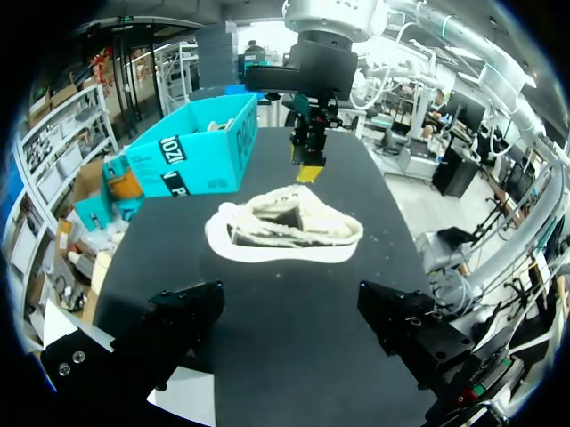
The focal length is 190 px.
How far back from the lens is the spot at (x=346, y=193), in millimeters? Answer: 436
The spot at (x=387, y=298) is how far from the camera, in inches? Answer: 3.0
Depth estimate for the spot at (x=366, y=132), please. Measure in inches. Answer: 99.2
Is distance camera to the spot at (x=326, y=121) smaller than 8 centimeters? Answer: no
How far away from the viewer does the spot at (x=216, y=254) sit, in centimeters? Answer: 31.7
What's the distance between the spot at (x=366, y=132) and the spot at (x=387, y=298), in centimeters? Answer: 302.1
